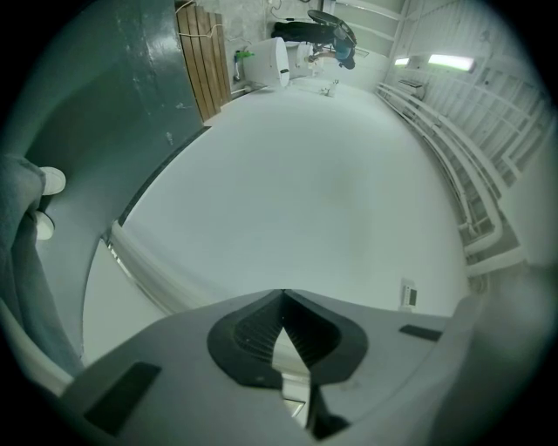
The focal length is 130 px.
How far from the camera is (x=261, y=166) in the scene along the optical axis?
64.1 cm

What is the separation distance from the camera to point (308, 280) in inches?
16.26

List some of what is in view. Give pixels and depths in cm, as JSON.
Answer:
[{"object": "plain white wall", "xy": [330, 191], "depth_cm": 58.2}]

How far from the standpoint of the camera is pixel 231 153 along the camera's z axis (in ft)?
2.266

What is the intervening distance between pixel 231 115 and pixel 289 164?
2.983ft

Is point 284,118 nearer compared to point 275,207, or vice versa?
point 275,207

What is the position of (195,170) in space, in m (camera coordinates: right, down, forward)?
(-0.472, -0.304, 0.632)

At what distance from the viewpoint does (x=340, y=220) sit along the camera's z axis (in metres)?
0.516

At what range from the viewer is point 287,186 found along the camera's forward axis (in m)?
0.585

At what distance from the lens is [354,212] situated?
0.538 metres

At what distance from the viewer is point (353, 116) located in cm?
108.8

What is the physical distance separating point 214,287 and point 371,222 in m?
0.678

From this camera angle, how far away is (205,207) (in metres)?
0.527

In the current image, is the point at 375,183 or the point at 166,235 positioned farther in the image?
the point at 375,183

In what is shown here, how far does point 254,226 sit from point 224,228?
0.117 metres

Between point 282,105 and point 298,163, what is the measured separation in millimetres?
1003

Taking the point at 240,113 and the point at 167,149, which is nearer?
the point at 167,149

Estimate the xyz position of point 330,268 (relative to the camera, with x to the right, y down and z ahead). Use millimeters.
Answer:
(178, 156, 432)
